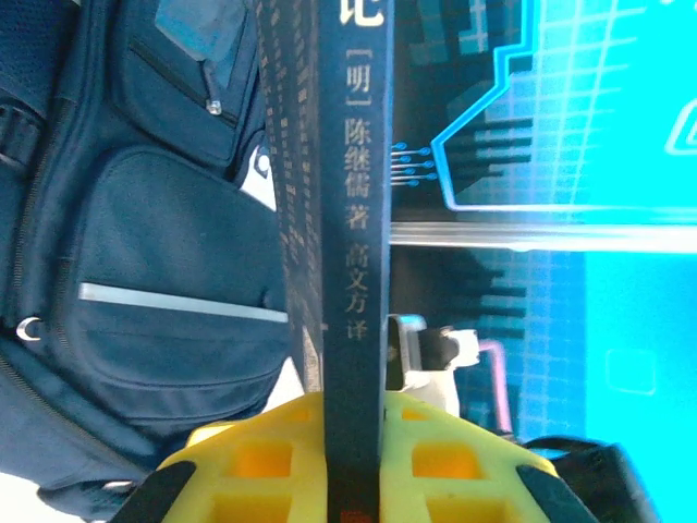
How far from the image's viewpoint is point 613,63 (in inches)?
20.40

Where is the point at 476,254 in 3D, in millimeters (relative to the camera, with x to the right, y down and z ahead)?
(278, -14, 921)

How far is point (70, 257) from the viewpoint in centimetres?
23.6

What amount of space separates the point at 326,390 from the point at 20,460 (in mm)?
268

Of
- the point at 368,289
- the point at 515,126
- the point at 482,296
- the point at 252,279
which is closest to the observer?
the point at 368,289

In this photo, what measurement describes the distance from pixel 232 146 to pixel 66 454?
242 millimetres

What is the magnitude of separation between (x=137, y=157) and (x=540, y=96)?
537 millimetres

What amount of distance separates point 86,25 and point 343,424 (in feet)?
0.94

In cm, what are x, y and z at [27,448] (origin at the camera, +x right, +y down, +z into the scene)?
(-17.7, 10.3, 23.2)

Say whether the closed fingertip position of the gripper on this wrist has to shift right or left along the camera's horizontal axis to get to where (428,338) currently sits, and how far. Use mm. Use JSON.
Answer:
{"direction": "right", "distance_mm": 42}

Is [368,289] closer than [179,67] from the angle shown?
Yes

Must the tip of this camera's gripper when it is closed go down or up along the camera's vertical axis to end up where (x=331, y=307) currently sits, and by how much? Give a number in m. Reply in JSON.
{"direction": "up", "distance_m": 0.028}

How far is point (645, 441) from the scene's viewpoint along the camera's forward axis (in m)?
0.69

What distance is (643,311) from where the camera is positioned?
30.26 inches

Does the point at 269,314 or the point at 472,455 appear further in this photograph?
the point at 269,314

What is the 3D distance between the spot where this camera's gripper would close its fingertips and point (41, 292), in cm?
21.8

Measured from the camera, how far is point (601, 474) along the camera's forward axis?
0.21m

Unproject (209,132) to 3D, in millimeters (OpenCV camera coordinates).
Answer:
(-106, -98, 323)

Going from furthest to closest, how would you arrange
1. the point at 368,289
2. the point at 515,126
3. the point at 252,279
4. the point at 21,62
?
the point at 515,126, the point at 252,279, the point at 21,62, the point at 368,289

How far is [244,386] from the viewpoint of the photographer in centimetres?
36.2

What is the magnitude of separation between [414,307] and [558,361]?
0.29m

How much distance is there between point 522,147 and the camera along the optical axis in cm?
68.3

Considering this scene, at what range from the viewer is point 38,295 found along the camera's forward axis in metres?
0.23

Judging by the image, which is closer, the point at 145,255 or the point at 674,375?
the point at 145,255

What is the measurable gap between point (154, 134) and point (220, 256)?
100 millimetres

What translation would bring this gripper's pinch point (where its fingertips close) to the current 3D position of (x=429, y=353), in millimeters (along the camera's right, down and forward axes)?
(43, 16, 136)

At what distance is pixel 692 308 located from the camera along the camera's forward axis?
0.74 metres
